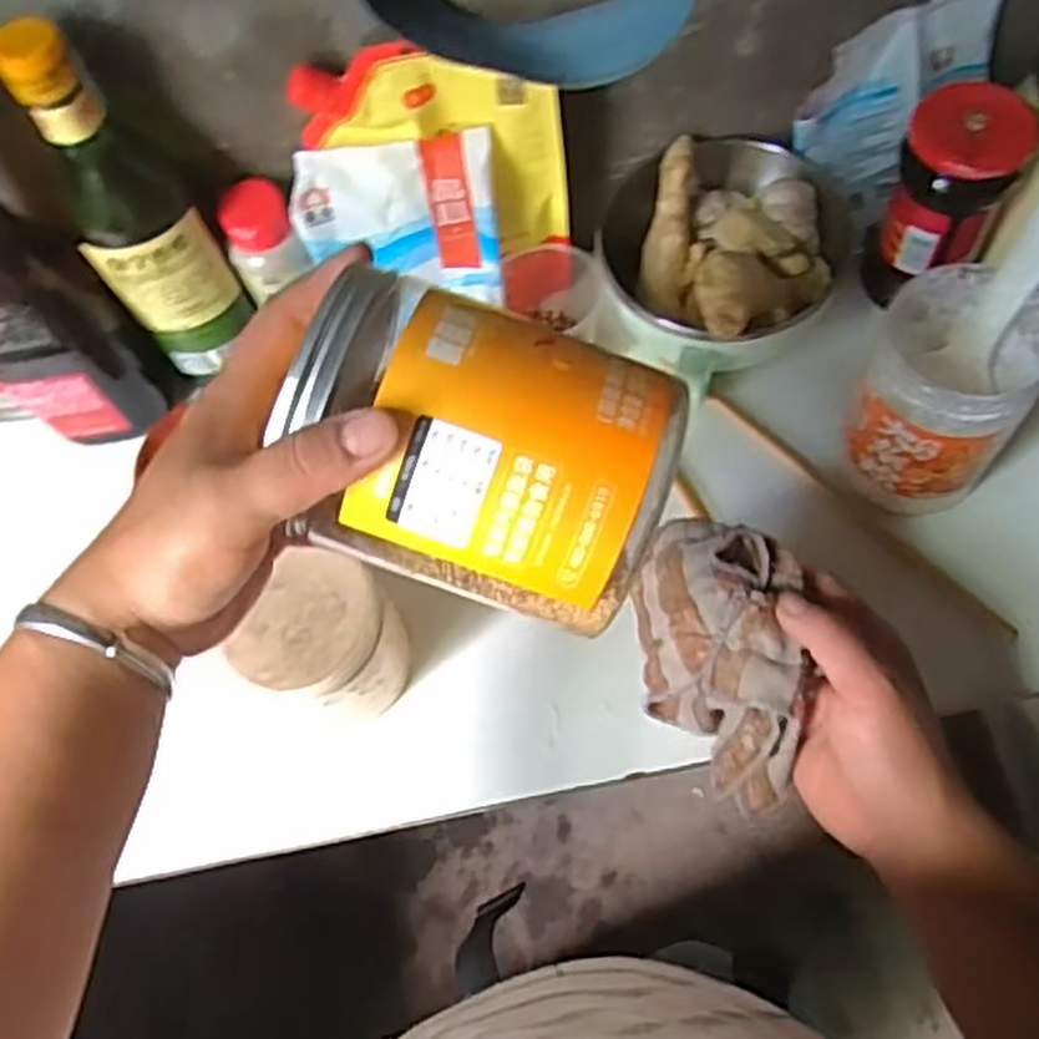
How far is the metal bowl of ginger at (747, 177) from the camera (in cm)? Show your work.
Edges: (594, 250), (852, 250)
True size: about 15.8 cm
Size in the image = 852 - 594 = 258 px
Focal length: about 940 px
Depth = focal length * true size / size in the image = 940 * 15.8 / 258 = 57.6 cm
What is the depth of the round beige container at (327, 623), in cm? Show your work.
Edges: (260, 594), (406, 687)
True size: about 9.2 cm
Size in the image = sqrt((406 - 260)^2 + (687 - 594)^2) = 173 px
Depth = focal length * true size / size in the image = 940 * 9.2 / 173 = 50.0 cm
